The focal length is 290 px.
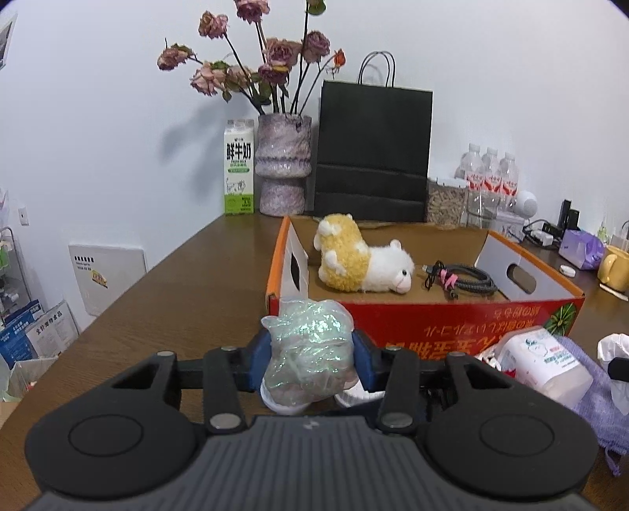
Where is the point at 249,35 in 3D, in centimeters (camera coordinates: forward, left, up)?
(60.6, 17.0, 61.9)

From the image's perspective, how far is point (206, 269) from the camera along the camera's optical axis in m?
0.407

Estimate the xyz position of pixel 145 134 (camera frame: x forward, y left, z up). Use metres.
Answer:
(0.731, 0.509, 0.393)

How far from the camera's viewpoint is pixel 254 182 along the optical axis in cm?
71.3

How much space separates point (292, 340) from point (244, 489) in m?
0.099

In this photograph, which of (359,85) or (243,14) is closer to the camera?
(243,14)

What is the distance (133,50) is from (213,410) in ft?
3.456

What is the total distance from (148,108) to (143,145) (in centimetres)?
11.8

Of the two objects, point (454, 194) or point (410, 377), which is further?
point (454, 194)

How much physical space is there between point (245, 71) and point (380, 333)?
61.8 cm

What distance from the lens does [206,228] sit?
0.591 m

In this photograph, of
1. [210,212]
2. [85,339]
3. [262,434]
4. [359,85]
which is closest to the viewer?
[262,434]

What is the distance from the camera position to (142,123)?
28.22 inches

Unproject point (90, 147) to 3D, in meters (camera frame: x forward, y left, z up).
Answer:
(0.748, 0.773, 0.402)

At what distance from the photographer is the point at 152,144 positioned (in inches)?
29.25

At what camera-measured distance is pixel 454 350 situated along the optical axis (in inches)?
8.79

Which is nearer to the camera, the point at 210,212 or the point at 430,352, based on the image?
the point at 430,352

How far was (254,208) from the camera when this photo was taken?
2.432 feet

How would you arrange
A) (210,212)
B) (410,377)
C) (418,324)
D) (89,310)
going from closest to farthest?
(410,377)
(418,324)
(210,212)
(89,310)

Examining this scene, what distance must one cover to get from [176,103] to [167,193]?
276 millimetres

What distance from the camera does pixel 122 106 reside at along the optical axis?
69.4 cm

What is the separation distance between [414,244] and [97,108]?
104.9 cm

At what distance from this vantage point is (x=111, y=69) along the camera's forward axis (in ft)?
2.097
